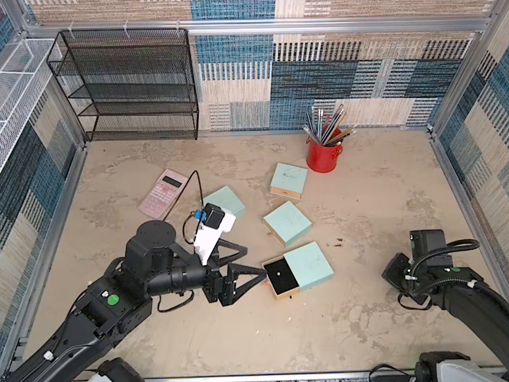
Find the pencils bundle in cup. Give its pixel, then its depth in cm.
(327, 132), 109.0 cm
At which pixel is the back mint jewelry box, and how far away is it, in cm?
(287, 180), 107.3 cm
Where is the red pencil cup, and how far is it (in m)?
(322, 158), 1.112 m
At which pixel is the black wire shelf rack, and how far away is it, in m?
(130, 81), 1.108 m
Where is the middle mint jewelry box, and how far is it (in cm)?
(287, 223), 97.6 cm
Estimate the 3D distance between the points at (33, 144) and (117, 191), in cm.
25.4
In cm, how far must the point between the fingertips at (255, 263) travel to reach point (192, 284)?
12.5
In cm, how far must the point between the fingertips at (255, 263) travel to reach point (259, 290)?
26.8
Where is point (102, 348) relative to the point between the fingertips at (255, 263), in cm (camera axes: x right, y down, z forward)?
-20.5, 6.5, -17.6
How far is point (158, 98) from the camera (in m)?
1.17
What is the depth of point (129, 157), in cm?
117.1
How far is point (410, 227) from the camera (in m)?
1.01
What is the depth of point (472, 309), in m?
0.56
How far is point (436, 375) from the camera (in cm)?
65.5
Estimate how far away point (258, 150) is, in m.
1.19
